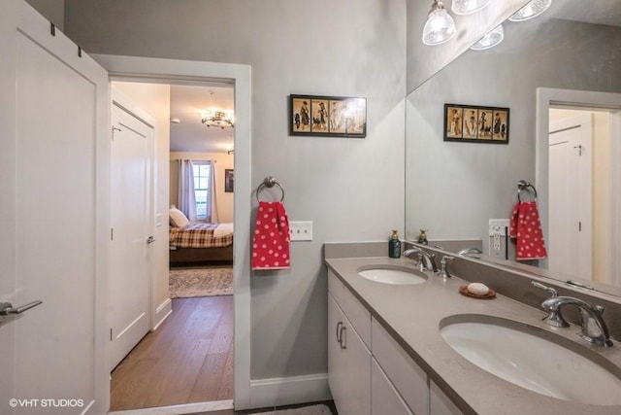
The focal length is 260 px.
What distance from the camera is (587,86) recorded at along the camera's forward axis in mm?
819

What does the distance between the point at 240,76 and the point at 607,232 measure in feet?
5.76

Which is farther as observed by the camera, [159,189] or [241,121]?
[159,189]

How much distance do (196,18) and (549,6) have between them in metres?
1.70

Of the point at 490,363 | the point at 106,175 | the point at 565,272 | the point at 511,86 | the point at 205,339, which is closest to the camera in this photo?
the point at 490,363

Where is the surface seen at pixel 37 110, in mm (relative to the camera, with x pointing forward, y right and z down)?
(1032, -1095, -389)

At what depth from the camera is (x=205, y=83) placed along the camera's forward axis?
157 cm

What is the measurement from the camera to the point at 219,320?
108 inches

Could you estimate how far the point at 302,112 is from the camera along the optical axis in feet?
5.30

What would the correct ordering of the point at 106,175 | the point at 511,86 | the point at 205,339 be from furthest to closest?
1. the point at 205,339
2. the point at 106,175
3. the point at 511,86

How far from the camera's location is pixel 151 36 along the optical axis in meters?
1.50

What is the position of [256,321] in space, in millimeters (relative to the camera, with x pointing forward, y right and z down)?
(1611, -337, 710)

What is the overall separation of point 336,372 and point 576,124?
4.96 ft

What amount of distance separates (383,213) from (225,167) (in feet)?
21.0

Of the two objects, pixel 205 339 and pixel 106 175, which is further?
pixel 205 339

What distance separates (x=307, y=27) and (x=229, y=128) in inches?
140

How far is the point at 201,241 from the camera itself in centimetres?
474

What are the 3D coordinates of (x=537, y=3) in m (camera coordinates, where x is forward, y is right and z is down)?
(0.96, 0.84, -0.76)

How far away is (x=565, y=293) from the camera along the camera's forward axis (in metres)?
0.84

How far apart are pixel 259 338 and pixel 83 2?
2.21 m

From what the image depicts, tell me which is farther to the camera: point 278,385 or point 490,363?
point 278,385

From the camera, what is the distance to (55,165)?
113 centimetres

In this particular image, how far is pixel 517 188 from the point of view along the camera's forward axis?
106 cm
